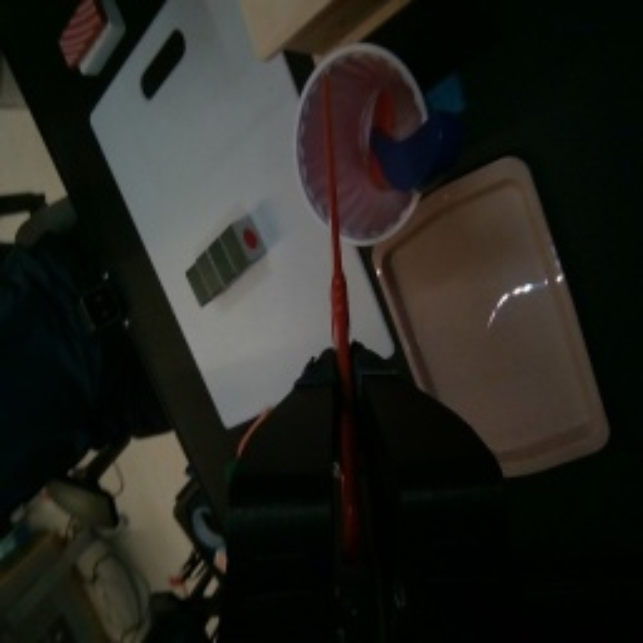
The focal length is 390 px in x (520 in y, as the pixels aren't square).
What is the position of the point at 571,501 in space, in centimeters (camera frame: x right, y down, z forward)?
(24.5, 13.3, 38.5)

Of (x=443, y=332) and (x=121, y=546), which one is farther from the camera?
(x=121, y=546)

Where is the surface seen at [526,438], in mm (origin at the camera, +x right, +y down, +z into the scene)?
(201, 86, 387)

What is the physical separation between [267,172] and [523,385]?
1.006 ft

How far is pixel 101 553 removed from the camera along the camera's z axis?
2193 millimetres

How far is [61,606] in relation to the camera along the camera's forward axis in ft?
7.12

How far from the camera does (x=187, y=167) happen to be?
0.47 m

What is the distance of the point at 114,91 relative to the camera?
0.48 meters

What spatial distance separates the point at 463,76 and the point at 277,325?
0.28 meters

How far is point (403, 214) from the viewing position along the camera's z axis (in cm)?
27.8

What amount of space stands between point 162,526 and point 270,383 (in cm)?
165.8

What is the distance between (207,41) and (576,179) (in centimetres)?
36.7

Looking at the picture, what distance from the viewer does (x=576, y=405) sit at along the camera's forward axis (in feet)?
1.18

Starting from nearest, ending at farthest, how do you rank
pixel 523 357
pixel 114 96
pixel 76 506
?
1. pixel 523 357
2. pixel 114 96
3. pixel 76 506

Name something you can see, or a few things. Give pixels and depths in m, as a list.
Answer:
- blue knife [425,139]: 0.223 m
- red cup [365,149]: 0.338 m

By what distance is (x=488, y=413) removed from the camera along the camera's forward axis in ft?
1.30

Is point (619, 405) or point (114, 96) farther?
point (114, 96)

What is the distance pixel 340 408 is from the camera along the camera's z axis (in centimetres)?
11.6
